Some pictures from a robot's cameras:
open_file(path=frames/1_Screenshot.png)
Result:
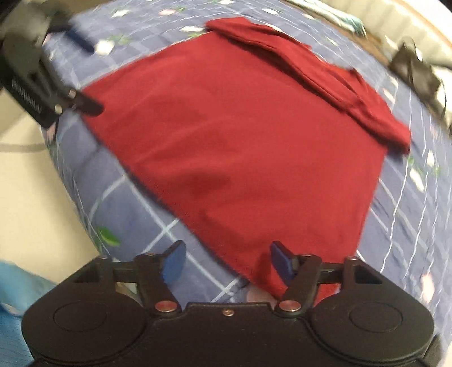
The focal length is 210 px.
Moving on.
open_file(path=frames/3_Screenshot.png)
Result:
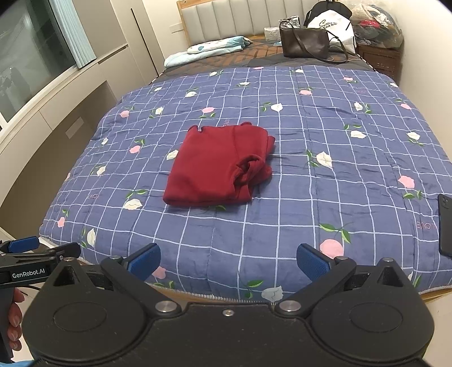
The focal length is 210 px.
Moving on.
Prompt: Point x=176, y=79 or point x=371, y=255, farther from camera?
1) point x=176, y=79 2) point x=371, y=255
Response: 1) point x=176, y=79

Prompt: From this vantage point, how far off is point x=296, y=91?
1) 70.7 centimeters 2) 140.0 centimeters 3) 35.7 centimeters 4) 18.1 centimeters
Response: 1) 70.7 centimeters

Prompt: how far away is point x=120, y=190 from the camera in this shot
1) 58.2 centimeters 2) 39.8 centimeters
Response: 1) 58.2 centimeters

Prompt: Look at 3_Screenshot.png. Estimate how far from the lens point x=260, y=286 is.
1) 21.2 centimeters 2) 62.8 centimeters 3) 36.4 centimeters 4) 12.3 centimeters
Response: 3) 36.4 centimeters

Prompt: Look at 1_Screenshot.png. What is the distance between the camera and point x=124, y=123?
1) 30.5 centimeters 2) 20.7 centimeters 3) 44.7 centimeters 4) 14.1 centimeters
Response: 2) 20.7 centimeters

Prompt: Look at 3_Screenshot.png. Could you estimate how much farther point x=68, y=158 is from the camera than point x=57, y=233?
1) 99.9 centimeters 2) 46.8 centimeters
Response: 1) 99.9 centimeters

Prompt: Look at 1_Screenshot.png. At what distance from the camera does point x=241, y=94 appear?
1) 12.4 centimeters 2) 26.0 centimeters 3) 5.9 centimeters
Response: 2) 26.0 centimeters

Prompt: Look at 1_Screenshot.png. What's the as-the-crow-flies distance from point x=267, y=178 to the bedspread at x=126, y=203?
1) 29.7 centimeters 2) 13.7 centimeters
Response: 2) 13.7 centimeters

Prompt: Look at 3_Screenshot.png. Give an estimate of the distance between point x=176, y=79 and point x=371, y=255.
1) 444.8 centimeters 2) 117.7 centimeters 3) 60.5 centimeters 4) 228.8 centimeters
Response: 2) 117.7 centimeters

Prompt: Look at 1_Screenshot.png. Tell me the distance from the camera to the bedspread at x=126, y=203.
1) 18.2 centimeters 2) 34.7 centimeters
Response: 1) 18.2 centimeters

